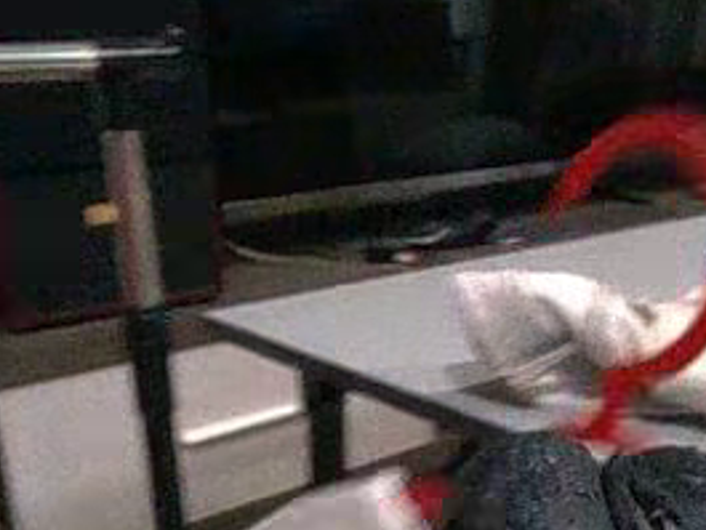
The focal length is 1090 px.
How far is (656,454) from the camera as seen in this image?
83mm

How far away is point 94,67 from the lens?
0.72 m

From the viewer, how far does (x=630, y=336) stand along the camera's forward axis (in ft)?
1.85

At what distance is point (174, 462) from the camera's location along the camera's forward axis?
2.498 ft

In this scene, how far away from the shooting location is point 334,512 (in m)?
0.32

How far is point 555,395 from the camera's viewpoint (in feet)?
1.99

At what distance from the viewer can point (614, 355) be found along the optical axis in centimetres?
56.8
